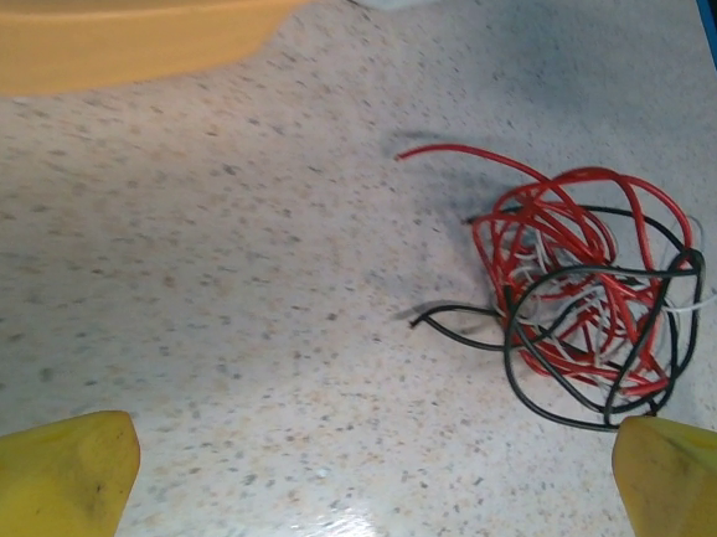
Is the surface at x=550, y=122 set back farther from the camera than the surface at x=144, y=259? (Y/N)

Y

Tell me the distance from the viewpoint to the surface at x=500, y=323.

261 millimeters

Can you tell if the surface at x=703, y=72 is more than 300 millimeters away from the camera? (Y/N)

Y

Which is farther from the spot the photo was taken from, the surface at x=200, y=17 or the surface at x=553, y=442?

the surface at x=553, y=442

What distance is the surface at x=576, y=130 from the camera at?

343 millimeters

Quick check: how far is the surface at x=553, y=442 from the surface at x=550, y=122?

208 millimeters

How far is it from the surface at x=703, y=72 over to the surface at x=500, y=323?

448 millimeters

